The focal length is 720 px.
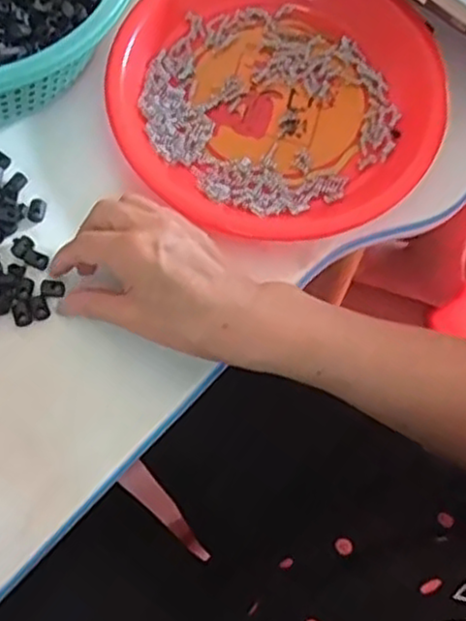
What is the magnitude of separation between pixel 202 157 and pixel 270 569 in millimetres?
278

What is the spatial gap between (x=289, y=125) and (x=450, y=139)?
0.356 ft

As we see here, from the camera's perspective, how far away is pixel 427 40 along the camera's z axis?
0.53 meters

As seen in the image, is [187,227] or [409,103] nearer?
[187,227]

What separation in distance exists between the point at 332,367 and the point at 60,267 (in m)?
0.18

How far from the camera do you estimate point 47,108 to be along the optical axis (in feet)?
1.64

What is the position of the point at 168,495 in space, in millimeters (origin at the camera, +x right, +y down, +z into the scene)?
(-55, 155, 606)

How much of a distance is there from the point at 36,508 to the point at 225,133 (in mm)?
281

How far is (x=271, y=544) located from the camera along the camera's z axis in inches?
19.52

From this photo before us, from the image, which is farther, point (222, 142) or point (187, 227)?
point (222, 142)

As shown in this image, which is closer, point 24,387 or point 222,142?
point 24,387

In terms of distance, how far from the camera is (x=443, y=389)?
40.3cm

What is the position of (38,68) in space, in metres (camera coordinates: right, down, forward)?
(-0.120, -0.149, 0.429)

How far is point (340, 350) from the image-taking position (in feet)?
1.33

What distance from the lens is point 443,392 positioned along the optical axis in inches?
15.86

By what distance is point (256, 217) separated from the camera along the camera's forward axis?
47.7 cm

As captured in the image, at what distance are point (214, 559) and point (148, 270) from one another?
11.54 inches

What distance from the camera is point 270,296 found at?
0.42 meters

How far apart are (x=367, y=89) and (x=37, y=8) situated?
23.9 cm

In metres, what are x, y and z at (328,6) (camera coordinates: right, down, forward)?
(0.070, -0.226, 0.538)

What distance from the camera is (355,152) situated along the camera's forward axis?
1.677ft
